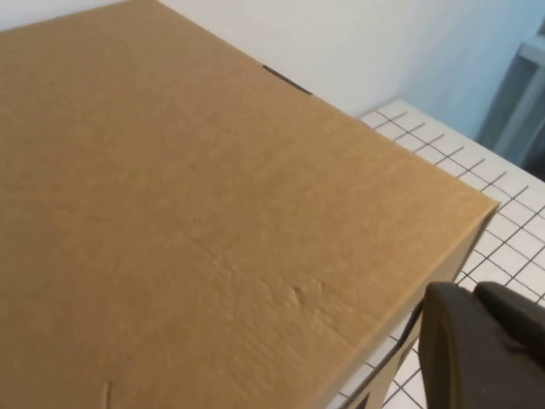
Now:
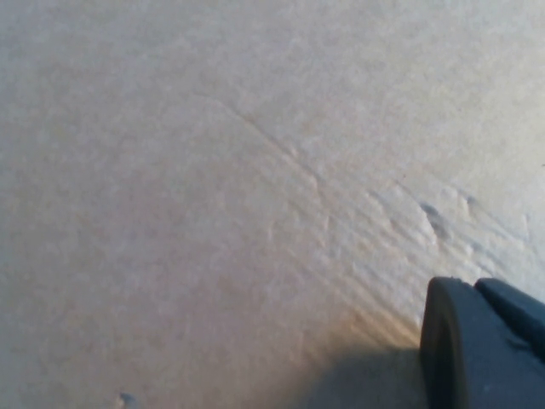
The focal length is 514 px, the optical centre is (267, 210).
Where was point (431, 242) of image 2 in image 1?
[293, 306]
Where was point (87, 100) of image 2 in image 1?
[109, 232]
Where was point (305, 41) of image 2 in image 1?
[235, 198]
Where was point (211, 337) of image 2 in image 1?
[161, 348]
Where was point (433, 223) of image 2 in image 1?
[296, 296]
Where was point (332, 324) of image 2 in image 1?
[227, 344]
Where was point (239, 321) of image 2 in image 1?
[177, 341]
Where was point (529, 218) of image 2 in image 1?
[356, 294]
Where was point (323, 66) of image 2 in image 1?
[243, 212]
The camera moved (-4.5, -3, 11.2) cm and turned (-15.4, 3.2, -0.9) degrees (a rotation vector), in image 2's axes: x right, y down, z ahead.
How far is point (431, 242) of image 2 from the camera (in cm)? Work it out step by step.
Match in image 1: (293, 306)
Lens distortion: small
Corrected for the turn = (293, 306) rotated by (15.4, -3.2, 0.9) degrees = (264, 167)
Shift in x = 264 − 431 = -167 px
Pixels from centre = 264 − 267 = -3 px
Depth = (focal length × move right − pixels from centre × move ahead) / shift = (514 × (-4.5) − (-3) × 11.2) / (-167) = (-2313 − (-33.6)) / (-167) = -2279.4 / (-167) = 13.6 cm
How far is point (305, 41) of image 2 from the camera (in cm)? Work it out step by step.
Match in image 1: (235, 198)
Lens distortion: small
Corrected for the turn = (235, 198) rotated by (15.4, -3.2, 0.9) degrees = (205, 54)
Shift in x = 205 − 305 = -100 px
Pixels from centre = 205 − 267 = -62 px
Depth = (focal length × move right − pixels from centre × move ahead) / shift = (514 × (-4.5) − (-62) × 11.2) / (-100) = (-2313 − (-694.4)) / (-100) = -1618.6 / (-100) = 16.2 cm
